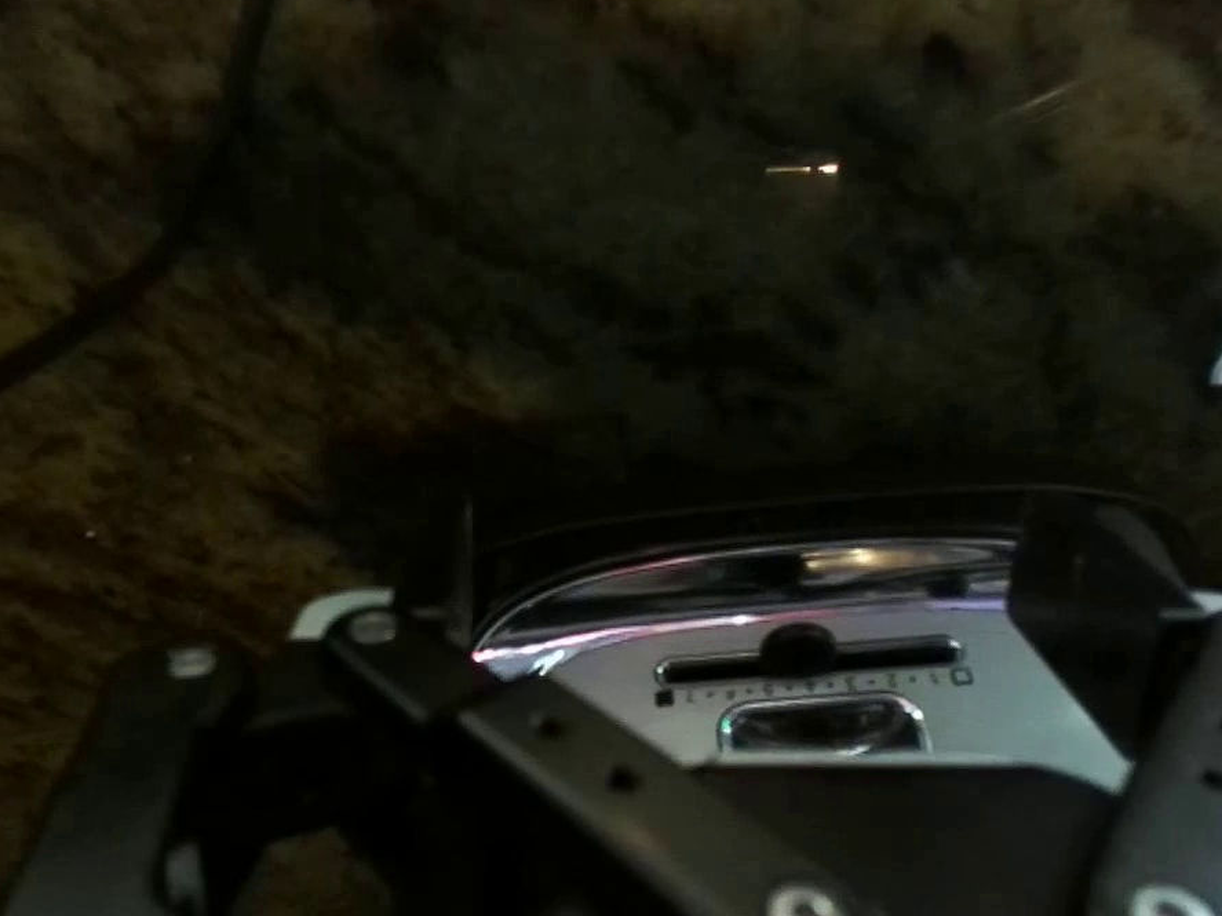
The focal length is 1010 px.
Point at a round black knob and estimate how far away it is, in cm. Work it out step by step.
Location: (798, 652)
Endpoints: (759, 650), (835, 650)
Span in the image = 835 - 759 = 76 px
Real span: about 1.4 cm
Depth = focal length * real span / span in the image = 1010 * 1.4 / 76 = 18.6 cm
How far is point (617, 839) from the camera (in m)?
0.078
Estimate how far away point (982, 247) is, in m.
0.194
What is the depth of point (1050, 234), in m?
0.192
